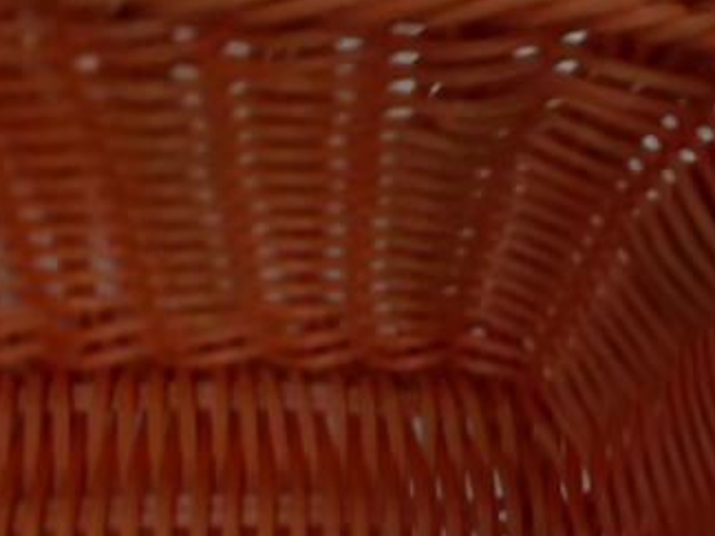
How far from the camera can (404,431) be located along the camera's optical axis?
0.284 m

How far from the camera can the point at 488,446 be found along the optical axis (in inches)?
11.30

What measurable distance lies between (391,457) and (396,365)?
0.020 metres

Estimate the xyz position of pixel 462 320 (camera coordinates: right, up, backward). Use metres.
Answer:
(0.022, -0.011, -0.282)

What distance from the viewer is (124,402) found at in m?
0.273

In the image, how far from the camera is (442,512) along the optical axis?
27.7cm

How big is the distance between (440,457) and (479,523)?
0.016 metres

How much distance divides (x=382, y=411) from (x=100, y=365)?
5.8cm

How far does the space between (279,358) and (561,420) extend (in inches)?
2.41

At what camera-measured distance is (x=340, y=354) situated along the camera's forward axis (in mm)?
284

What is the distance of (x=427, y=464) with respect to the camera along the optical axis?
0.922 feet

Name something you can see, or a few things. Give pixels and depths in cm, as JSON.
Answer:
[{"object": "basket", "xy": [327, 336], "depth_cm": 27.9}]

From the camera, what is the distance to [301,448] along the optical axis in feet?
0.908

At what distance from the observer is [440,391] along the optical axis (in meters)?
0.290

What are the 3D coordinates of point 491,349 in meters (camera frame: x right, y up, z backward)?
(0.029, -0.018, -0.288)
